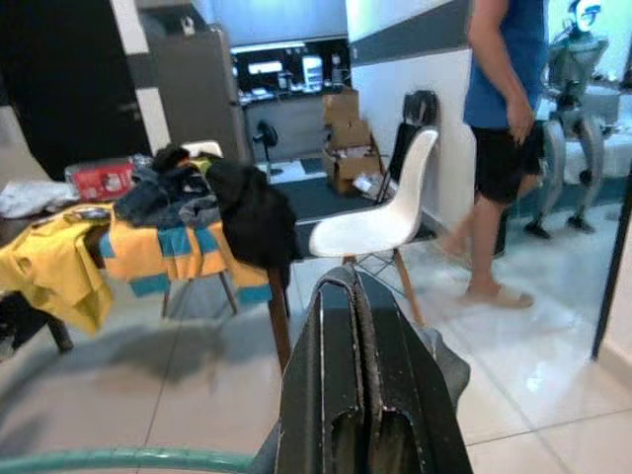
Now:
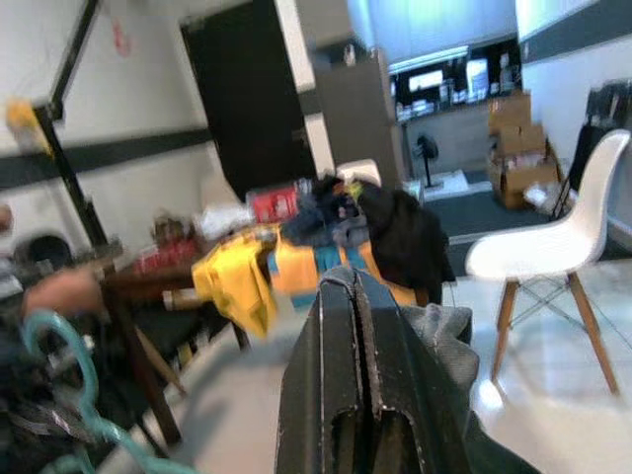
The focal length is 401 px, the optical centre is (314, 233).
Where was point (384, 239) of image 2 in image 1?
[235, 218]
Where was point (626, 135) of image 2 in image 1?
[436, 132]
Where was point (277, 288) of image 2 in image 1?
[113, 275]
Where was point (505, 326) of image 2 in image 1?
hidden
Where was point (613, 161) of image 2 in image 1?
[426, 154]
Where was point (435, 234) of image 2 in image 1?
[285, 213]
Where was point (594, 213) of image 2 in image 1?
[412, 198]
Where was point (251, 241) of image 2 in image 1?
[75, 222]
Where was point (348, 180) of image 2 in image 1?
[192, 153]
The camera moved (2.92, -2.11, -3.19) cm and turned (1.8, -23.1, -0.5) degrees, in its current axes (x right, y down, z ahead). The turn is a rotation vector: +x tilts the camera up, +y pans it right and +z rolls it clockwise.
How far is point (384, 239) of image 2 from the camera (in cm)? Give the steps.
Match in image 1: (235, 218)
Lens distortion: small
With the camera's turn undone = (235, 218) rotated by (-1.8, 23.1, 0.5) degrees = (399, 231)
Disparity in x = 399 - 384 = 15 px
Pixels from centre = 399 - 314 = 85 px
Depth = (focal length * move right - pixels from centre * move ahead) / disparity = (401 * 2.92 - 85 * (-3.19)) / 15 = (1170.92 - (-271.15)) / 15 = 1442.07 / 15 = 96.1 cm
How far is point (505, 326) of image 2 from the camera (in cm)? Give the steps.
Match in image 1: hidden, so can't triangulate
Depth by eye: about 126.6 cm
